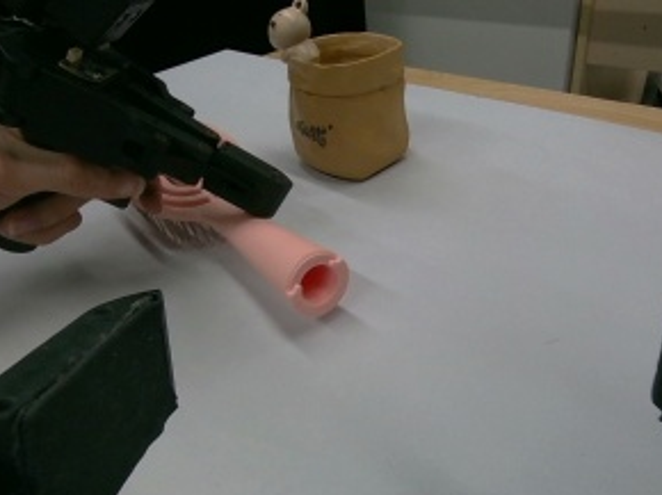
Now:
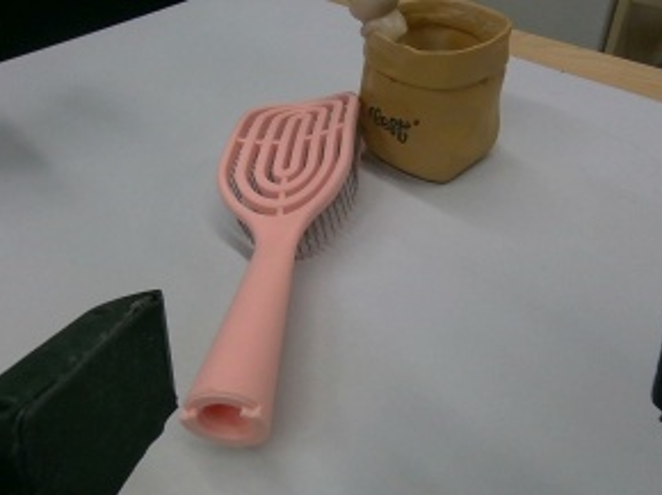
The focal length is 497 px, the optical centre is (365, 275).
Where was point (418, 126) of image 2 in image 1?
[332, 130]
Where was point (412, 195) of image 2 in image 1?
[335, 191]
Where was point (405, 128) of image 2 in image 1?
[322, 134]
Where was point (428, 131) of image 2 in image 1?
[341, 133]
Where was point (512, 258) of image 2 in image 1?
[412, 229]
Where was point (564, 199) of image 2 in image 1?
[464, 185]
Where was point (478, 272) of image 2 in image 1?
[381, 240]
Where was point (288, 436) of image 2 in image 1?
[201, 363]
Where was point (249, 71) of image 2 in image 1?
[213, 115]
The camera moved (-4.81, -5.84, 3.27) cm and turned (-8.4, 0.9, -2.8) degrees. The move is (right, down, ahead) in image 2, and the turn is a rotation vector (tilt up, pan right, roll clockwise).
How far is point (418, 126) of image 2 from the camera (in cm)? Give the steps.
Same point in image 1: (332, 130)
Lens distortion: small
With the camera's turn undone = (332, 130) rotated by (8.4, -0.9, 2.8) degrees = (331, 45)
Disparity in x = 331 - 418 = -87 px
Pixels from centre = 331 - 365 = -34 px
Depth = (focal length * move right - pixels from centre * move ahead) / disparity = (497 * (-4.81) - (-34) * 3.27) / (-87) = (-2390.57 - (-111.18)) / (-87) = -2279.39 / (-87) = 26.2 cm
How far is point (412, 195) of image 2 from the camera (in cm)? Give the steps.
Same point in image 1: (335, 191)
Lens distortion: small
With the camera's turn undone = (335, 191) rotated by (8.4, -0.9, 2.8) degrees = (332, 112)
Disparity in y = 112 - 195 = -83 px
Pixels from centre = 112 - 275 = -163 px
Depth = (focal length * move down - pixels from centre * move ahead) / disparity = (497 * (-5.84) - (-163) * 3.27) / (-83) = (-2902.48 - (-533.01)) / (-83) = -2369.47 / (-83) = 28.5 cm
